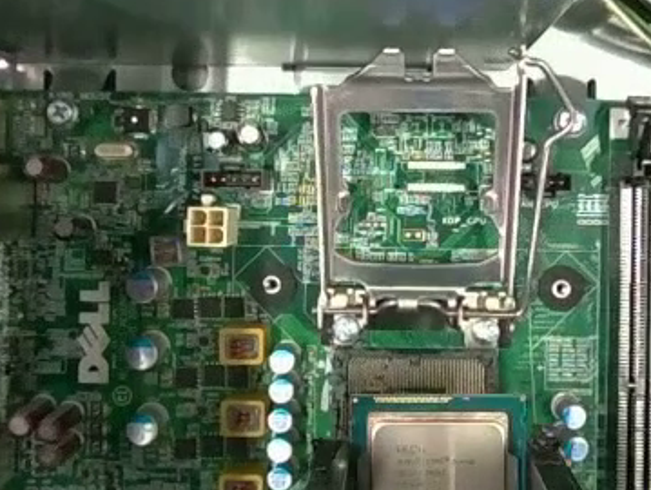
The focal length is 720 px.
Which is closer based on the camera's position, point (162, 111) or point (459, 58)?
point (459, 58)

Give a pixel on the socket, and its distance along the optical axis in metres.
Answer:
(416, 369), 0.185 metres

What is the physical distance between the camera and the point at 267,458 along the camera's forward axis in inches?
7.49

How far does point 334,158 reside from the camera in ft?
0.571

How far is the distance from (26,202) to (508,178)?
0.123 metres

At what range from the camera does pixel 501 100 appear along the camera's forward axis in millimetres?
158

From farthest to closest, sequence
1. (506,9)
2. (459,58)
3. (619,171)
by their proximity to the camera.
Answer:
(619,171) → (459,58) → (506,9)

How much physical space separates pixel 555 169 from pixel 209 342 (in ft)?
0.330

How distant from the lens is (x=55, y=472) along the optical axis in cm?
19.9

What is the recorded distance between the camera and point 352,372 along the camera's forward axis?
187 millimetres

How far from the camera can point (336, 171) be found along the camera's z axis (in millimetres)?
178

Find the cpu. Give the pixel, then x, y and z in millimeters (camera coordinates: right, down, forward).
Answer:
[437, 481], at (24, 50, 155)

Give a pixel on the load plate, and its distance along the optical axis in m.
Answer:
(416, 196), 0.185 m

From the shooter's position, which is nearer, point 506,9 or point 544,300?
point 506,9

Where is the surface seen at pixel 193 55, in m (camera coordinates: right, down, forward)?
(-0.033, -0.048, 0.182)

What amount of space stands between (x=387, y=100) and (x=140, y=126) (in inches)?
2.68

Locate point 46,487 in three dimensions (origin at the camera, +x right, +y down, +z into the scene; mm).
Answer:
(-72, 63, 199)

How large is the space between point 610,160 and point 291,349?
0.096 m

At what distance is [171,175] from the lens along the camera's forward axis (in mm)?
191

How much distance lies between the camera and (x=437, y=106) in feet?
0.530
